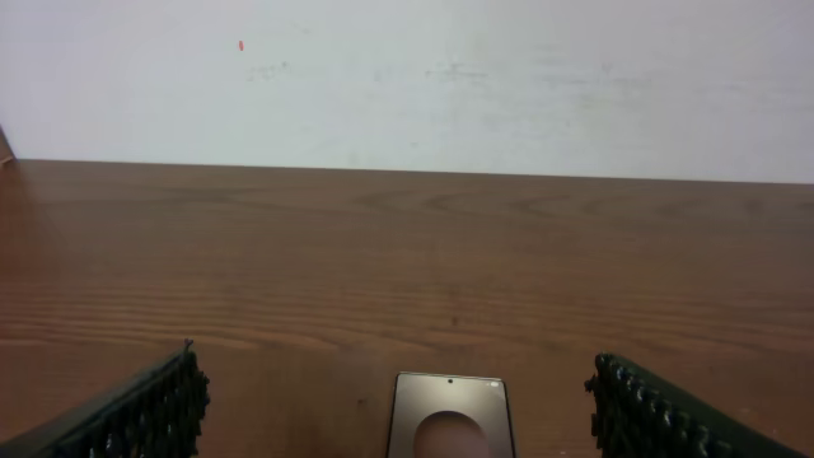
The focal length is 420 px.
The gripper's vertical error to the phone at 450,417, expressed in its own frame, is 15.6 centimeters down.
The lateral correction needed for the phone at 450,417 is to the right.
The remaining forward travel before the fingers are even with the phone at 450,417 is 11.6 centimeters.
